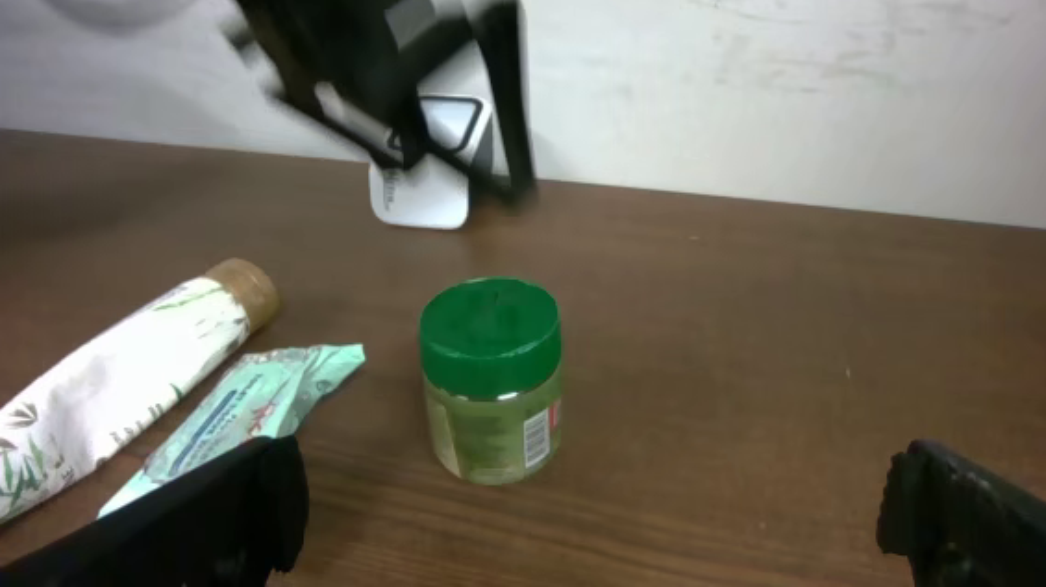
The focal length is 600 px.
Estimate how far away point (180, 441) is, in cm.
27.9
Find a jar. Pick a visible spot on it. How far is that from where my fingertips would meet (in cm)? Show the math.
Where the fingertips would meet: at (584, 473), depth ≈ 9.5 cm
Jar: at (489, 328), depth ≈ 27.5 cm
Ahead = object depth - fingertip depth = 27.5 - 9.5 = 18.0 cm
Right of the fingertips ≈ -4.4 cm
Down from the fingertips ≈ 0.0 cm
Distance = √(ahead² + right² + down²) = √(18.0² + (-4.4)² + 0.0²) = 18.5 cm
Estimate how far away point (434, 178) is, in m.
0.519
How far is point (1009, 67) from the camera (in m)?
0.515
